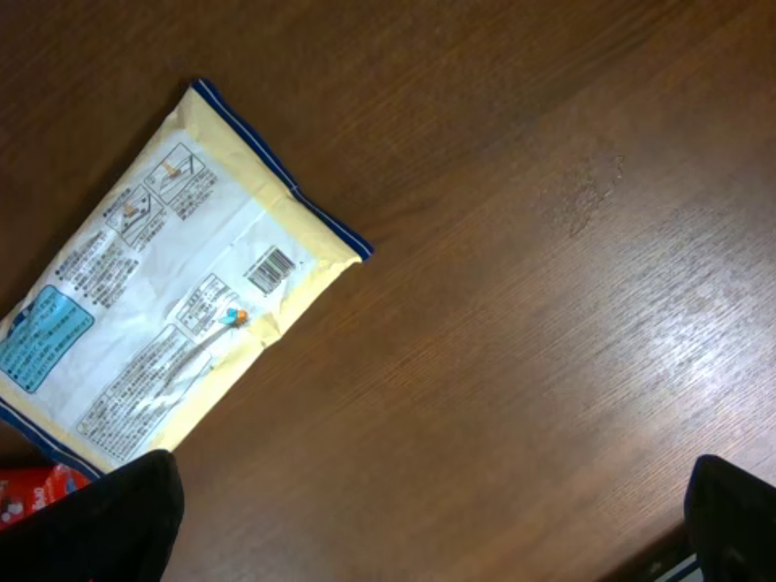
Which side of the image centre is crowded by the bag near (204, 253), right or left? left
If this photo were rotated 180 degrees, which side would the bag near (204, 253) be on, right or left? right
